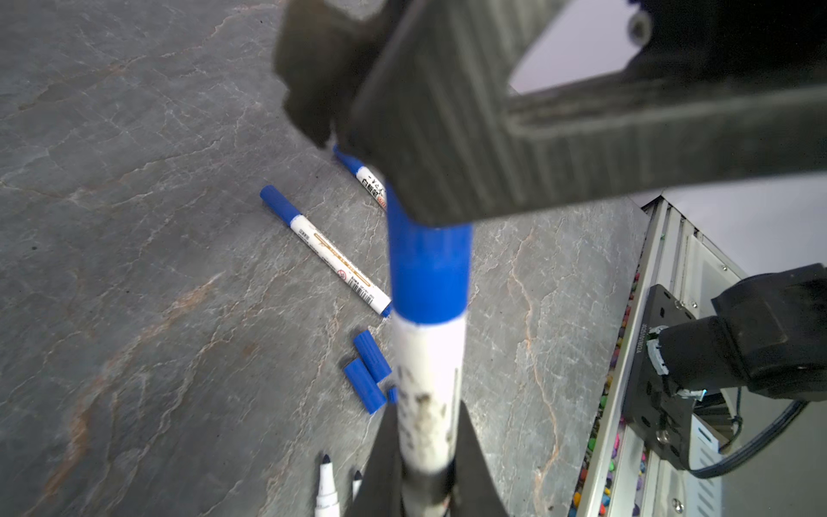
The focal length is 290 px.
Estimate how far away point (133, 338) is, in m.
0.173
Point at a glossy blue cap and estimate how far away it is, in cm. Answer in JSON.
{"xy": [277, 201], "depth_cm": 23.1}
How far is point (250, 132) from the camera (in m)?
0.264
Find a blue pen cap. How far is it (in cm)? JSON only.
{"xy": [371, 356], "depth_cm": 20.7}
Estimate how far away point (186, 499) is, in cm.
15.2
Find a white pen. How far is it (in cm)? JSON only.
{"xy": [297, 221], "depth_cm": 22.9}
